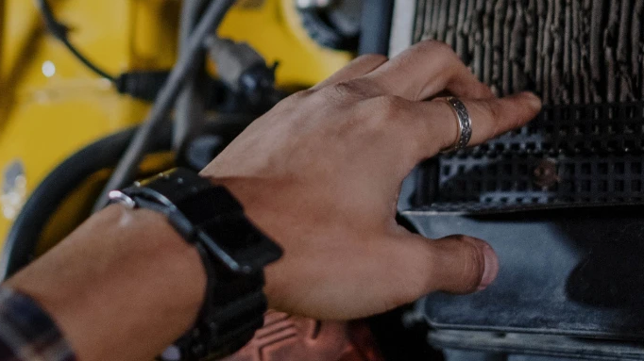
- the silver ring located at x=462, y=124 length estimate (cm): 2
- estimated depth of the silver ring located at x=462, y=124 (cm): 54
